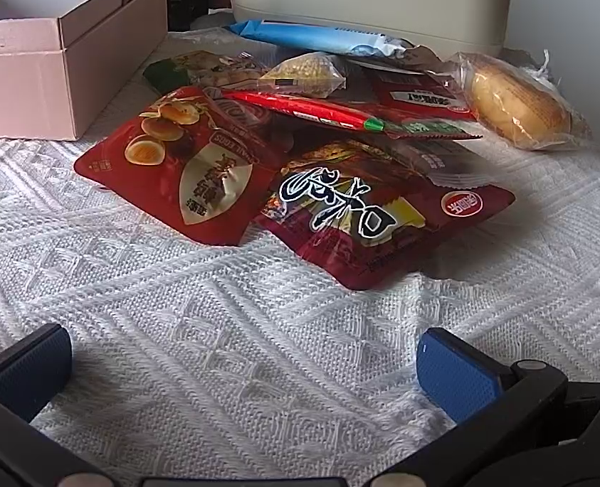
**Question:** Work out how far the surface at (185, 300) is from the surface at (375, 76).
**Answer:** ~23.8 cm

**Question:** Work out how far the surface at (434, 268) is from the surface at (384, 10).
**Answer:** ~26.9 cm

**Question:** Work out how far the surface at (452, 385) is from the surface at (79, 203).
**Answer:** ~17.3 cm

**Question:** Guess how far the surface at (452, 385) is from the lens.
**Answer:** ~11.5 cm

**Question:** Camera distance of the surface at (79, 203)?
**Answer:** ~21.7 cm

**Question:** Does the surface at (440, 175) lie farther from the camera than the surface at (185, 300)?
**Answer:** yep

